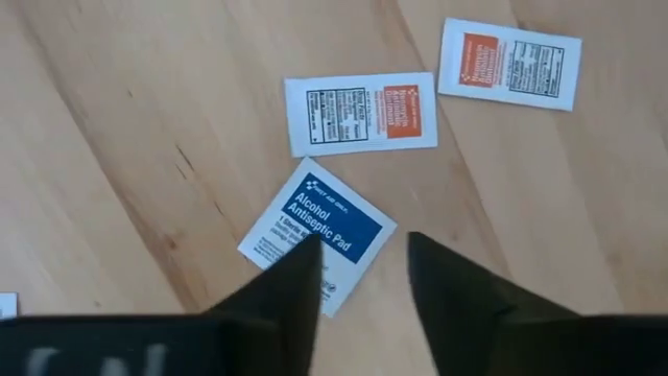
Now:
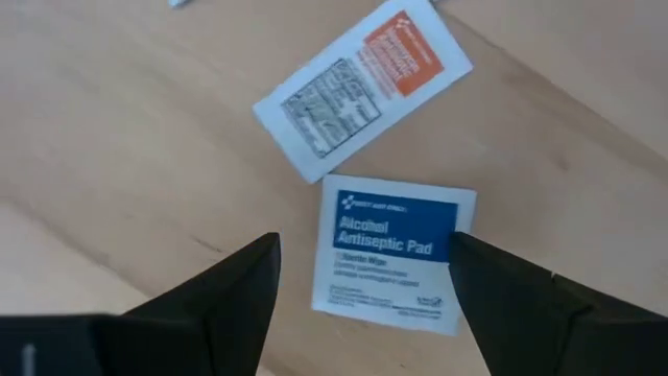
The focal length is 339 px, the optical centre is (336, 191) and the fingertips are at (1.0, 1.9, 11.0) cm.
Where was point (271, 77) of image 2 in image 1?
[309, 70]
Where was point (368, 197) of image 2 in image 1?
[327, 189]
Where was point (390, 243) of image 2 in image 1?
[323, 229]
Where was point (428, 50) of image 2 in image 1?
[418, 118]
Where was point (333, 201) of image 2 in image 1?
[301, 178]
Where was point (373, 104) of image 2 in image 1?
[366, 130]
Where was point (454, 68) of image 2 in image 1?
[426, 139]
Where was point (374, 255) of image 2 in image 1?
[307, 231]
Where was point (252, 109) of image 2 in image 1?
[284, 81]
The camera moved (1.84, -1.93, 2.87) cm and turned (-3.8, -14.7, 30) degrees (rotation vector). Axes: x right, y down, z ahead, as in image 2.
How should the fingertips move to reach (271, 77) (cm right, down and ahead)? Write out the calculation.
Match in image 1: (309, 70)
Lens distortion: small
Without the rotation = (309, 70) rotated by (3.8, 14.7, -30) degrees = (329, 54)
Shift in x = 329 - 271 = 58 px
Pixels from centre = 329 - 336 = -7 px
Depth = (focal length · move right - pixels from centre · move ahead) / shift = (339 · 1.84 - (-7) · 2.87) / 58 = (623.76 - (-20.09)) / 58 = 643.85 / 58 = 11.1 cm
Right of the camera = (x - centre x) · depth / focal length = (271 - 336) · 11.1 / 339 = -2.1 cm
Down from the camera = (y - centre y) · depth / focal length = (77 - 191) · 11.1 / 339 = -3.7 cm
From the fingertips = (right, down, depth) - fingertips = (-2.1, -3.7, 11.1) - (1.0, 1.9, 11.0) = (-3.1, -5.6, 0.1) cm
Would the fingertips close on that exact spot? no
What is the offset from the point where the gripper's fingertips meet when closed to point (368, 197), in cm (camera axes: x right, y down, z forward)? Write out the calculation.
Match in image 1: (327, 189)
Lens distortion: small
Without the rotation = (327, 189) rotated by (3.8, 14.7, -30) degrees = (406, 149)
Shift in y = 149 - 197 = -48 px
Pixels from centre = 149 - 191 = -42 px
Depth = (focal length · move down - pixels from centre · move ahead) / shift = (339 · (-1.93) - (-42) · 2.87) / (-48) = (-654.27 - (-120.54)) / (-48) = -533.73 / (-48) = 11.1 cm
Right of the camera = (x - centre x) · depth / focal length = (368 - 336) · 11.1 / 339 = 1.0 cm
Down from the camera = (y - centre y) · depth / focal length = (197 - 191) · 11.1 / 339 = 0.2 cm
From the fingertips = (right, down, depth) - fingertips = (1.0, 0.2, 11.1) - (1.0, 1.9, 11.0) = (0.0, -1.7, 0.1) cm
Would the fingertips close on that exact spot? maybe
